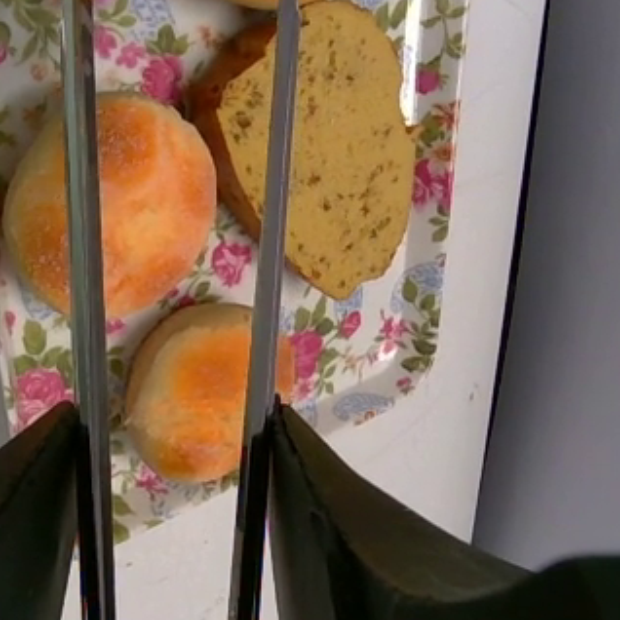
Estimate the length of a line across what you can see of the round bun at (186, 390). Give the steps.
Real span ≈ 6.1 cm
Endpoints: (178, 481), (194, 306)
Apparent span = √((194 - 178)² + (481 - 306)²) = 176 px
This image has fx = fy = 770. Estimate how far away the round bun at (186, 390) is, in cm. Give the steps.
Distance from the camera = focal length · real span / apparent span = 770 · 6.1 / 176 = 26.7 cm
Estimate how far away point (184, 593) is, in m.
0.339
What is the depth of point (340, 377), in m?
0.352
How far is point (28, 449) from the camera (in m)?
0.114
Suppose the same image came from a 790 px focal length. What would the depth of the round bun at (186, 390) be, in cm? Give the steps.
Distance from the camera = focal length · real span / apparent span = 790 · 6.1 / 176 = 27.4 cm
